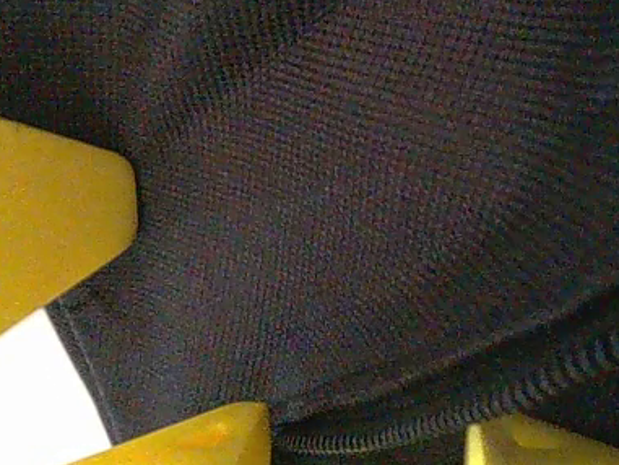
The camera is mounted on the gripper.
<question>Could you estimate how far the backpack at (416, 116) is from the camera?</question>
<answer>77 mm</answer>
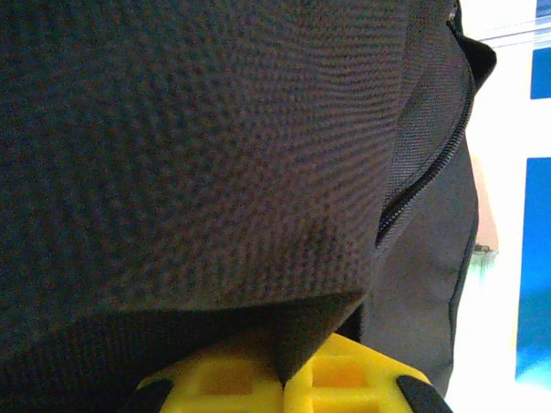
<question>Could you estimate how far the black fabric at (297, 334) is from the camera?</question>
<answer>67 mm</answer>
